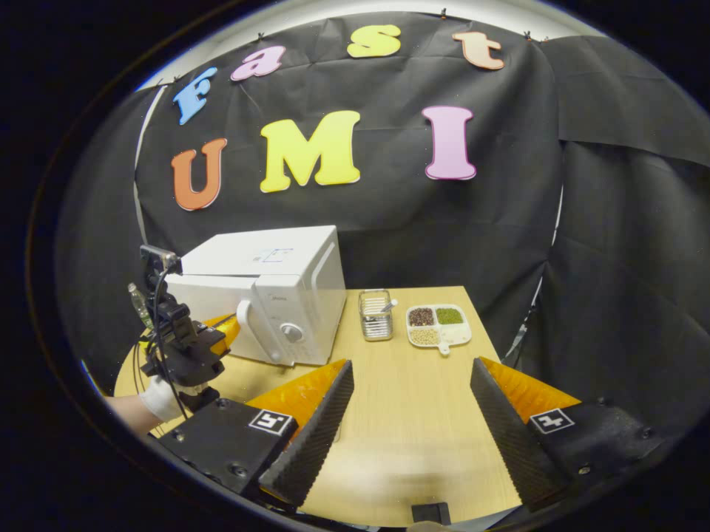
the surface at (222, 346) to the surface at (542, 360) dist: 1180 mm
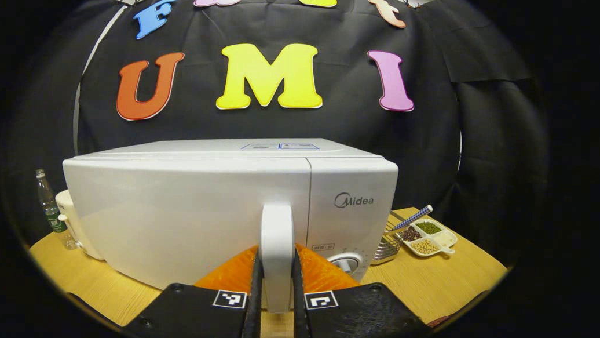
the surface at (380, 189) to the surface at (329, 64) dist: 599 mm
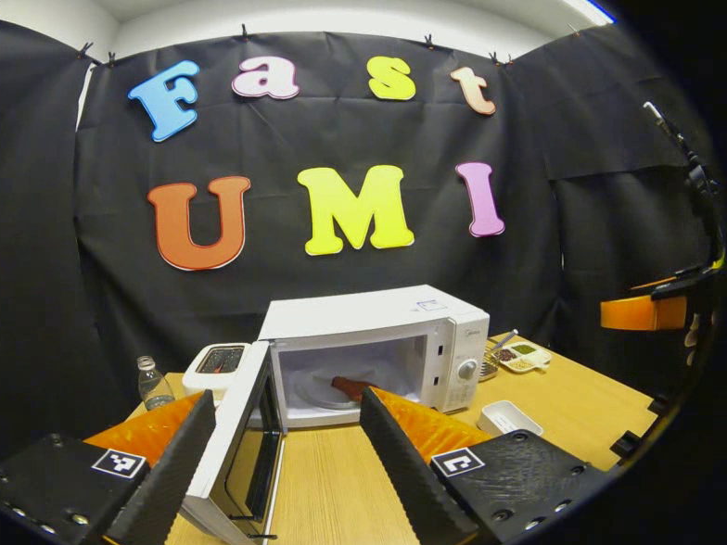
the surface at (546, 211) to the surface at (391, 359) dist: 899 mm
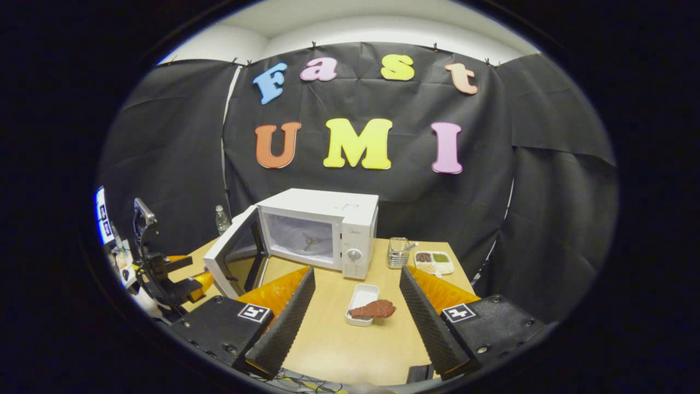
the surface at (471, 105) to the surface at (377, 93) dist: 537 mm
